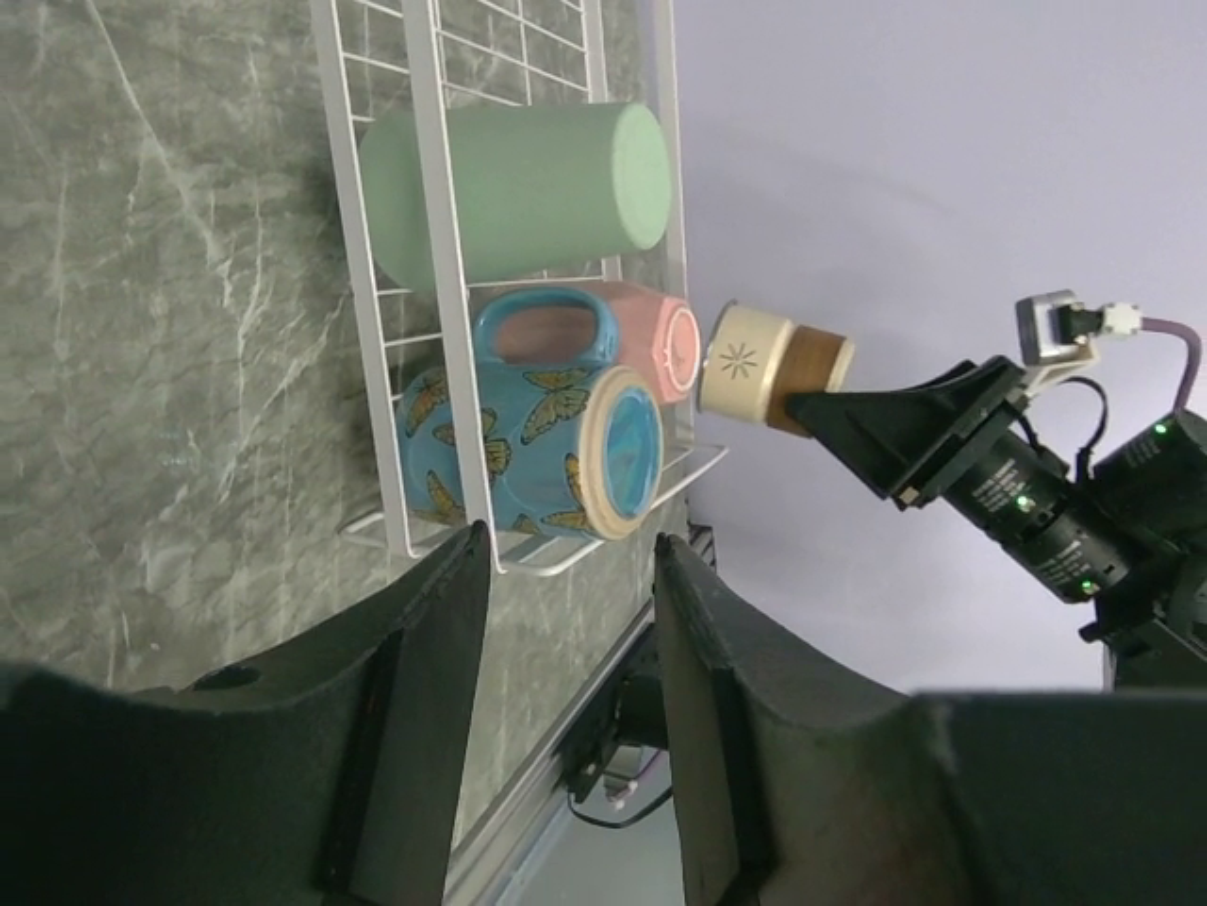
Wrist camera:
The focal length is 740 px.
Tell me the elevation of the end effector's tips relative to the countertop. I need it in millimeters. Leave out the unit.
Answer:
239
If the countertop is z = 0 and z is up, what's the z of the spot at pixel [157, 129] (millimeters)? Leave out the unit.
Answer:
0
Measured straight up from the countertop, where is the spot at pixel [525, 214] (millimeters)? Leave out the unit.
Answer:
132
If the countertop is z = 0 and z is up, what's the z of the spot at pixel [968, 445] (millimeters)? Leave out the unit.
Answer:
301
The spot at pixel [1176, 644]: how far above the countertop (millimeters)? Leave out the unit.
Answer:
407
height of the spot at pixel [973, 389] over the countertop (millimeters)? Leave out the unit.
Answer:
302
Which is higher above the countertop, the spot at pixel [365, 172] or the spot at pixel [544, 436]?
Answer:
spot at pixel [544, 436]
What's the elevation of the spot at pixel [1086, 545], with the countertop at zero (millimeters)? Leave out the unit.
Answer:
363
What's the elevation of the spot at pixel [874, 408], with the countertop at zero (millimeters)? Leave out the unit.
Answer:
250
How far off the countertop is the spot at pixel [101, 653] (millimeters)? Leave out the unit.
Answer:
0
